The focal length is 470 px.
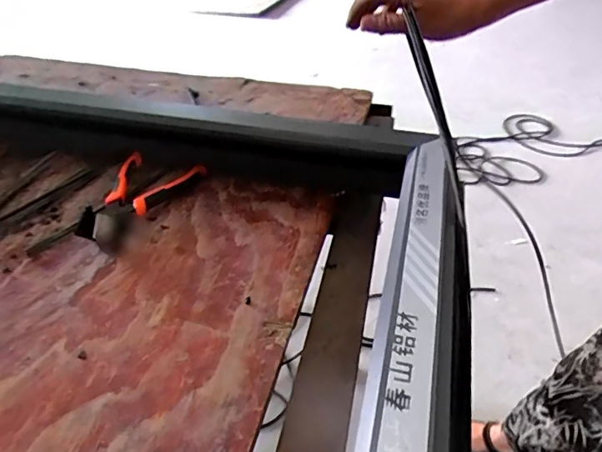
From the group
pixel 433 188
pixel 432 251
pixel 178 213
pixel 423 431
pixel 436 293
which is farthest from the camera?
pixel 178 213

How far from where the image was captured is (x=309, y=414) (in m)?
0.364

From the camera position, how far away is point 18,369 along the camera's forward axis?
37.2cm

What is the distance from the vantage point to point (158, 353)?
1.258 feet

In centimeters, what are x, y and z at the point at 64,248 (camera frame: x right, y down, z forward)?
(-24.2, 2.3, 48.2)

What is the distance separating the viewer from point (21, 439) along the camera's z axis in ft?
1.079

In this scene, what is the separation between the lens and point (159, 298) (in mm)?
429

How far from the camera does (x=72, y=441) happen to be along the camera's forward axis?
0.327 m

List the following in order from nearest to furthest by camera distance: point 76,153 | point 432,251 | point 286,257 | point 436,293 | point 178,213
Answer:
point 436,293 → point 432,251 → point 286,257 → point 178,213 → point 76,153

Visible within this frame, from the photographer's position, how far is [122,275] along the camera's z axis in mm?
453

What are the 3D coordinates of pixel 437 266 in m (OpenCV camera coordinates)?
(0.101, 0.030, 0.349)

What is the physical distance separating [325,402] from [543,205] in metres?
1.721

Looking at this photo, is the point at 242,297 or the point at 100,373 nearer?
the point at 100,373

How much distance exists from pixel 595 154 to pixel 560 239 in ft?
2.014

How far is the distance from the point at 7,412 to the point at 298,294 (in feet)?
0.792

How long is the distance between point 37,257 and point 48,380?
0.507 feet

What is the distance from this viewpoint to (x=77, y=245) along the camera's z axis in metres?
0.486

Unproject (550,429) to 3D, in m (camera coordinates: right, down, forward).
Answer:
(0.404, 0.330, 0.762)

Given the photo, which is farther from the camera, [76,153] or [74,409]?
[76,153]

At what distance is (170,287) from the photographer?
1.450ft

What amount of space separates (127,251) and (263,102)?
38.3cm

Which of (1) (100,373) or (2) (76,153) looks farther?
(2) (76,153)

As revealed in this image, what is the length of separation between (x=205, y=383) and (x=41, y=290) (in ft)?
0.636
